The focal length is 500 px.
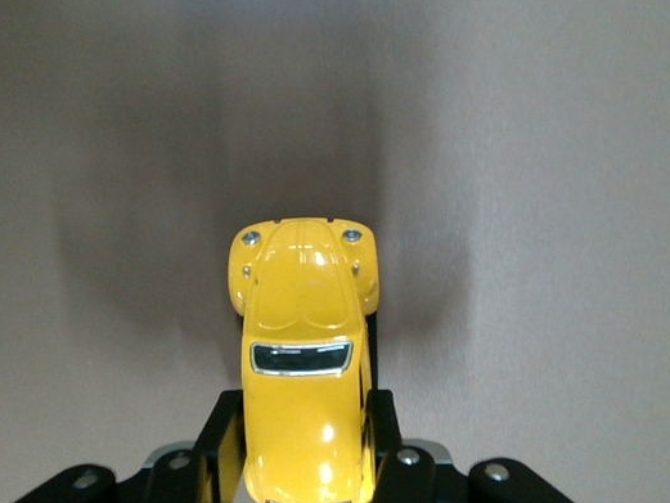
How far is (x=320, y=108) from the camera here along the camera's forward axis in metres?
0.158

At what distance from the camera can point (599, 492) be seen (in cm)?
17.9

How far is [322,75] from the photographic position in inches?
6.13

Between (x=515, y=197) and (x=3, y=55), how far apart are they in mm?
173

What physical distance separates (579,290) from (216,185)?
12.5 cm

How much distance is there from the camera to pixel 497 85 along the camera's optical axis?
0.154 metres

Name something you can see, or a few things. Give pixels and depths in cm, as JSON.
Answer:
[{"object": "tiny rounded yellow beetle car", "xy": [302, 359], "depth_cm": 14.1}]

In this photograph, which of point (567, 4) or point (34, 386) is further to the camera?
point (34, 386)

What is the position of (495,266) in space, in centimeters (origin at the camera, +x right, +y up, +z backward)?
(5.3, -0.5, -16.5)

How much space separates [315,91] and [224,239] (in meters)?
0.057

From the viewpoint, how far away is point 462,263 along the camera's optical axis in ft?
0.542

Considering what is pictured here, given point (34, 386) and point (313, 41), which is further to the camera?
point (34, 386)

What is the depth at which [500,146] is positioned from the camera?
15.7 cm

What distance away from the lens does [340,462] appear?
0.144 metres

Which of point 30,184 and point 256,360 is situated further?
point 30,184

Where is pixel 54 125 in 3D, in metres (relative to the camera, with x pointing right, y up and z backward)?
(-0.093, 0.042, -0.163)

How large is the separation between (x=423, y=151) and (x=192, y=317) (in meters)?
0.096

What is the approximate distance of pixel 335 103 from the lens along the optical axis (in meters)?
0.157
